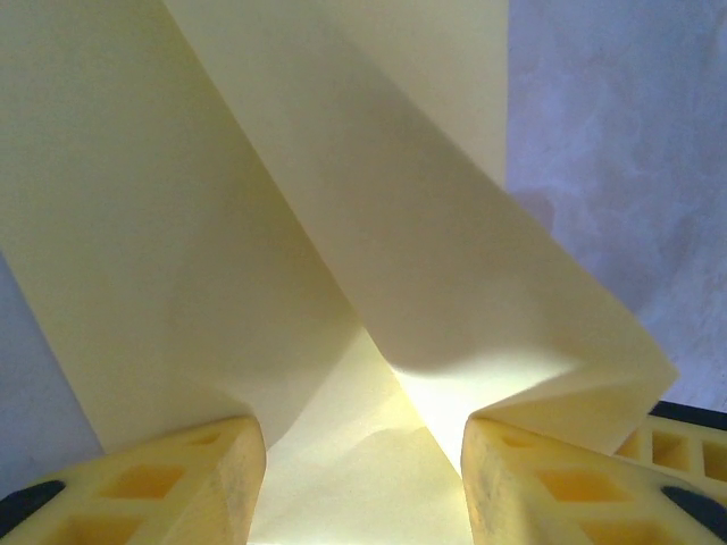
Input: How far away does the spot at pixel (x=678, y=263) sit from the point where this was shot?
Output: Approximately 18.2 cm.
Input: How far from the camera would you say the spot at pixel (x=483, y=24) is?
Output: Maybe 9.4 cm.
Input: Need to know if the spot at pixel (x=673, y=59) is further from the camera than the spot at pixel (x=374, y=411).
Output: Yes
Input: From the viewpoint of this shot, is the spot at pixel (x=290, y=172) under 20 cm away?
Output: Yes
